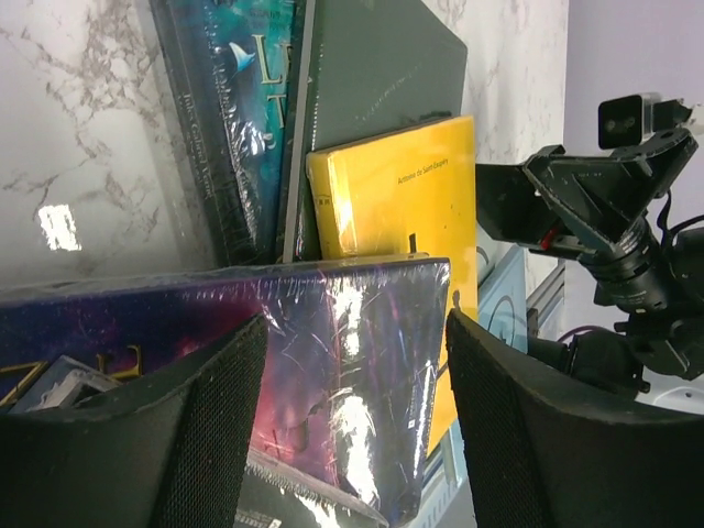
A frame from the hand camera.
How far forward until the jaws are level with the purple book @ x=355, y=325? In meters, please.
0.016 m
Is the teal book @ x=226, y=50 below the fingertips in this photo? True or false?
false
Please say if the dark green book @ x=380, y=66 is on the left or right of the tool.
right
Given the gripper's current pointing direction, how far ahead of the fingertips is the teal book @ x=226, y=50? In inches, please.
3.4 in
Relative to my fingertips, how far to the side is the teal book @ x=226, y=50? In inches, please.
left 1.9 in
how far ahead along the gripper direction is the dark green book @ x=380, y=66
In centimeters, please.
13.2 cm
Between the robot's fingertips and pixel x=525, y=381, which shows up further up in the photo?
the robot's fingertips
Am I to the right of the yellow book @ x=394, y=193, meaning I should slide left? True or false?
false
